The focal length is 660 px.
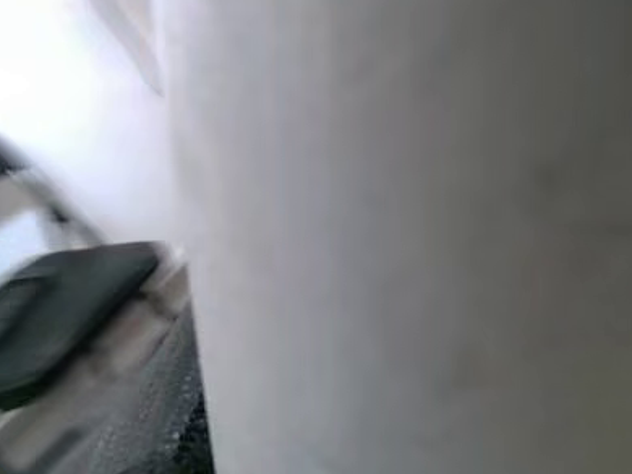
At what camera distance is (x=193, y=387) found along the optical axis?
6.9 centimetres

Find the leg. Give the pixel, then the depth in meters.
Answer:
(477,205), 0.045 meters

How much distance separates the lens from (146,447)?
64 mm

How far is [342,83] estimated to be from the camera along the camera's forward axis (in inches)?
1.75

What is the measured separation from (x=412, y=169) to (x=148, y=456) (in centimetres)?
3.8

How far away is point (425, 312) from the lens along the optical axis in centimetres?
4.9

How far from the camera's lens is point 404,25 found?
0.135 ft

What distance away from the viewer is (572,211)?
0.04m

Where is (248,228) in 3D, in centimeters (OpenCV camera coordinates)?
(-0.5, -0.1, 5.4)

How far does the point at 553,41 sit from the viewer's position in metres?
0.04

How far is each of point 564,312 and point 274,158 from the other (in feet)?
0.08

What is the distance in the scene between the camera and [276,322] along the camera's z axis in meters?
0.06

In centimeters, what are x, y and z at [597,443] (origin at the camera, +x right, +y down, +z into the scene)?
(2.3, 1.7, 5.4)
